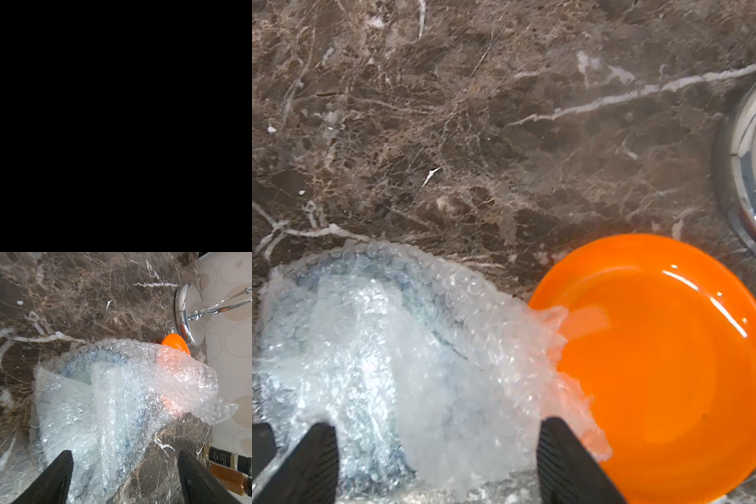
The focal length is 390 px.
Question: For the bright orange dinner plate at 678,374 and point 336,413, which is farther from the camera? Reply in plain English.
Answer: Probably the bright orange dinner plate at 678,374.

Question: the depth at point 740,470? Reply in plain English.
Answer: Around 10.4 in.

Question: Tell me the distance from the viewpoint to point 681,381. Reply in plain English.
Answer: It's roughly 11.1 in from the lens.

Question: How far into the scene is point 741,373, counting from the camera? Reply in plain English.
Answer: It's 10.8 in away.

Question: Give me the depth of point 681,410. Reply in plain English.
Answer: Point 681,410 sits about 11.1 in away.

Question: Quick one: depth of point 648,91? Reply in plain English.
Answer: 11.5 in or so.

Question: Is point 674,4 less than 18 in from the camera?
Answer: yes

